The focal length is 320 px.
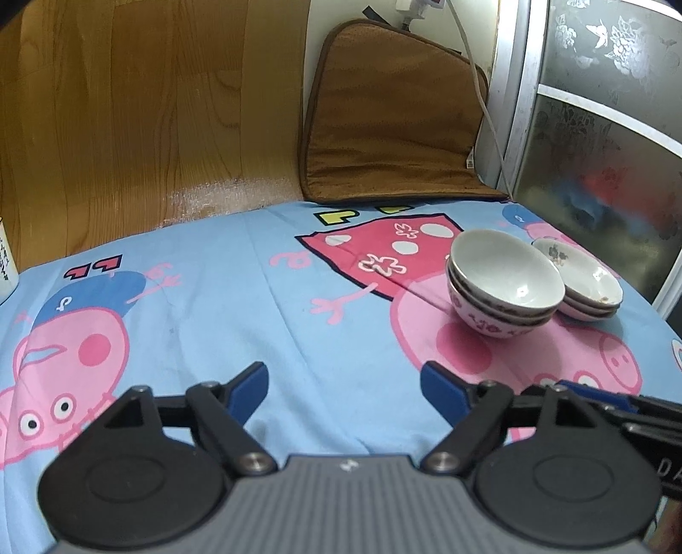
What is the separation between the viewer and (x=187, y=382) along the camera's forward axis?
17.3 centimetres

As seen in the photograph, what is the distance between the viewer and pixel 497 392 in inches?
3.65

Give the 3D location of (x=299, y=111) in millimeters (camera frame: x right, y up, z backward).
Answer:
(-73, 266, -406)

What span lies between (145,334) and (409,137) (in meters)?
0.49

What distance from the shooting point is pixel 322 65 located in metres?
0.36

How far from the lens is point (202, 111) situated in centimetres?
33.8

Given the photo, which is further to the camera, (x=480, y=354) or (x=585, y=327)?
(x=585, y=327)

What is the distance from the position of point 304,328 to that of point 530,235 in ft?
1.17

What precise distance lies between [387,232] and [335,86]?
0.24 meters

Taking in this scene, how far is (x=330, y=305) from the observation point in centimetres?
24.3

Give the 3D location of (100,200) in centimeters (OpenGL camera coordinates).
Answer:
(-33.7, 12.5, -31.8)

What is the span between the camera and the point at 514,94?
0.51 meters

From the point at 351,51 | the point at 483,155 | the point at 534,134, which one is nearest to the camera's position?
the point at 351,51

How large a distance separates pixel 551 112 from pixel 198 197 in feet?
2.18

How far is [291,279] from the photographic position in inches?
10.55

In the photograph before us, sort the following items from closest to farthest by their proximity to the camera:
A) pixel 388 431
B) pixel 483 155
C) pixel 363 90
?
pixel 388 431, pixel 363 90, pixel 483 155

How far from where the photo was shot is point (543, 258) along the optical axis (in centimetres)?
22.2

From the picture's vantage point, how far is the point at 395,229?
361mm

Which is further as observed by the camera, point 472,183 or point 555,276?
point 472,183

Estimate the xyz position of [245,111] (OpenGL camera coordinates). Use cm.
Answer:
(-14.3, 25.0, -36.9)

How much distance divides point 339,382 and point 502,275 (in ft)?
0.51

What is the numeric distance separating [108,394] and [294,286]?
0.554ft

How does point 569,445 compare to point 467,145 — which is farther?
point 467,145
